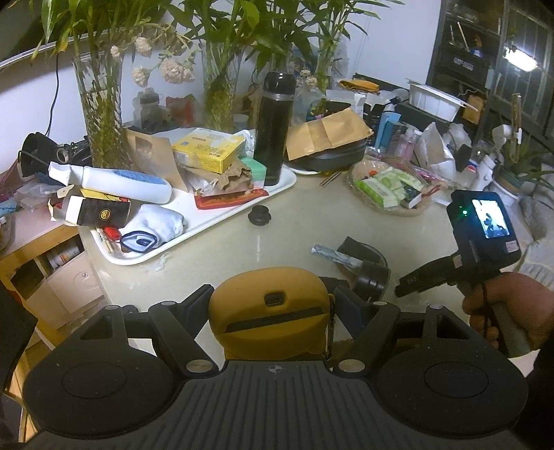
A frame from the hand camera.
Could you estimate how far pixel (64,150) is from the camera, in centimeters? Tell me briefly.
Depth: 49.5 centimeters.
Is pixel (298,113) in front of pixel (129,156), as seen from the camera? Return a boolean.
false
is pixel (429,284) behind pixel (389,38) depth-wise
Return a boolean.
false
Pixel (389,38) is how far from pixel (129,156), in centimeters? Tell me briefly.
~147.6 centimeters
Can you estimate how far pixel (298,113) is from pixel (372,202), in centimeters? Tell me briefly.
Close to 39.3 centimeters.
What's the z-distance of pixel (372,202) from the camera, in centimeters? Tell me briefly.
About 54.3 centimeters.
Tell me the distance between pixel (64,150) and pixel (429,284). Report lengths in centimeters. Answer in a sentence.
The distance is about 83.2 centimeters.
